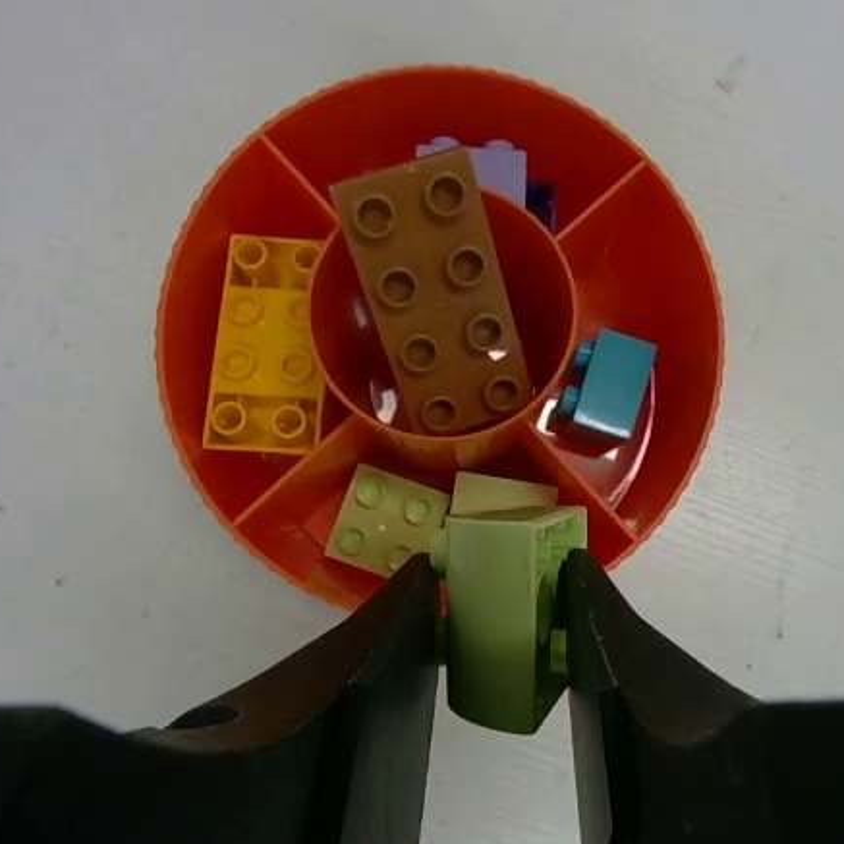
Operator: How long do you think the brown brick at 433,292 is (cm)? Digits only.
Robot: 6.2
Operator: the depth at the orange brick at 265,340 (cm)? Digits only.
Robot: 21.1
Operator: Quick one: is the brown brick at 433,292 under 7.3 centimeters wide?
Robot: yep
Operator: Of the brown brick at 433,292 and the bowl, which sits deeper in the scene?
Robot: bowl
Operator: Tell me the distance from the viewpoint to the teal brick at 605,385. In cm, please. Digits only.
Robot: 23.5
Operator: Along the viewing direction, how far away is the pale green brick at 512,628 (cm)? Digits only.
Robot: 13.2
